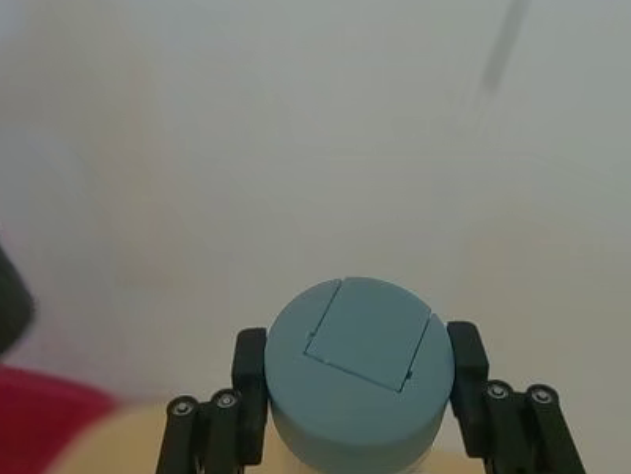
The spot at (510, 438) lies at roughly 14.1 cm from the camera.
The spot at (614, 296) is at a depth of 32.1 cm.
The spot at (614, 296) lies at a distance from the blue-lidded jar at (354, 370) of about 21.9 cm.
Along the camera's viewing axis, the blue-lidded jar at (354, 370) is 15.9 cm out.
